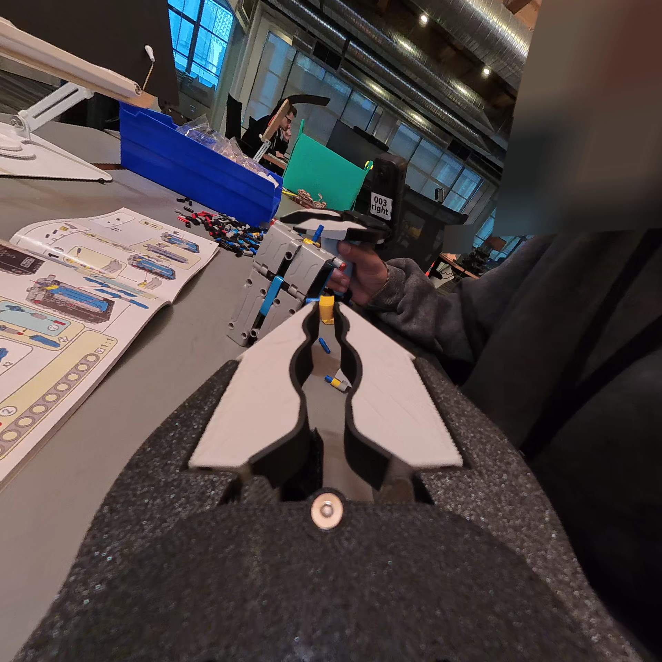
Q: Please tell me the depth of the upright grey-and-blue block model located at x=283, y=283 as seen from the camera.
A: approx. 23.7 cm
Q: Estimate the camera's range to point x=558, y=650.
A: approx. 3.8 cm
Q: Please determine how far apart point x=560, y=484 and the upright grey-and-blue block model located at x=283, y=283 are.
A: approx. 31.2 cm
Q: Is the distance from the camera to point x=207, y=325 smaller than the distance from the camera to point x=397, y=354? Yes or no?
A: no
Q: From point x=11, y=63, how far is point x=191, y=140?
A: approx. 524.3 cm
